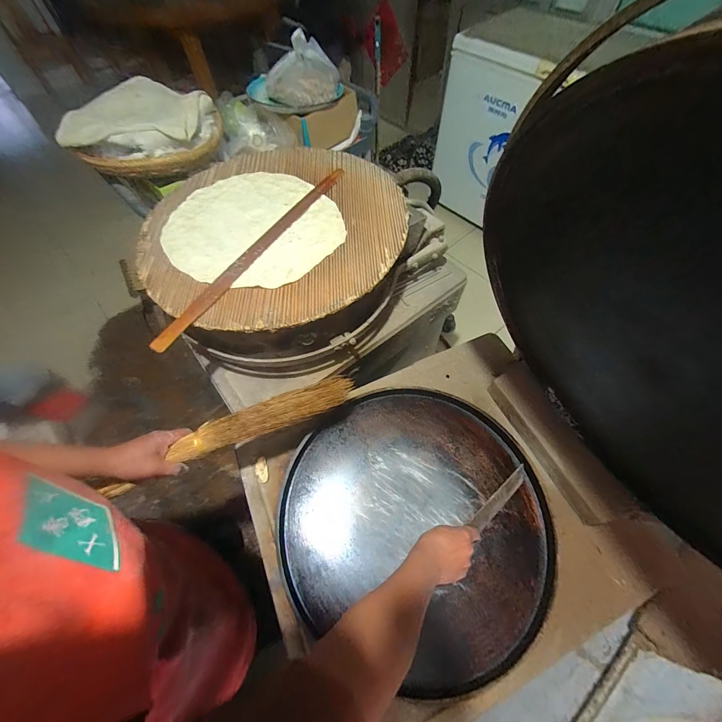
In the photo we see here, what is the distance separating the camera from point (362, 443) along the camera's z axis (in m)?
0.71

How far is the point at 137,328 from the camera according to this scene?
6.289 feet

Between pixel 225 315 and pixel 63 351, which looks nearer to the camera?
pixel 225 315

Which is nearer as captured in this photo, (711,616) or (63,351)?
(711,616)

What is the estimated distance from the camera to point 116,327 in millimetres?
1930

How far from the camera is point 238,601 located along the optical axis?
2.206 feet

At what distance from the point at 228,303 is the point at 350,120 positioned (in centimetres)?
105.4

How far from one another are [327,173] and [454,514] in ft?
2.98

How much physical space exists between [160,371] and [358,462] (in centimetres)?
149.9

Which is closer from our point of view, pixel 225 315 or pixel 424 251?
pixel 225 315

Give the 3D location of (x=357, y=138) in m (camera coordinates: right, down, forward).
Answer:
(-0.013, -0.924, 1.306)

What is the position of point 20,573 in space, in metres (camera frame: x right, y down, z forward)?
(-0.228, 0.142, 0.210)

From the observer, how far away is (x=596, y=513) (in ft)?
2.03

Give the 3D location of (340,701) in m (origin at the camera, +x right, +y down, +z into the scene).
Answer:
(-0.017, 0.291, 0.269)

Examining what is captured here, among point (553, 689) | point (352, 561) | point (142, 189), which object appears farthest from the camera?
point (142, 189)

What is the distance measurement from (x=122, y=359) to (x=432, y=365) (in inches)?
72.08

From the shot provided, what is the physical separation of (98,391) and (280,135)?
1.57m

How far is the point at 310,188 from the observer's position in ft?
2.74

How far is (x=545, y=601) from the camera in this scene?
546 mm

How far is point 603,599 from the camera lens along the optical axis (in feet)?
1.90

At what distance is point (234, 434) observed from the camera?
0.56 meters

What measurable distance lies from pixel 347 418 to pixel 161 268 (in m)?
0.53

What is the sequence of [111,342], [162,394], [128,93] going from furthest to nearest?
[111,342], [162,394], [128,93]
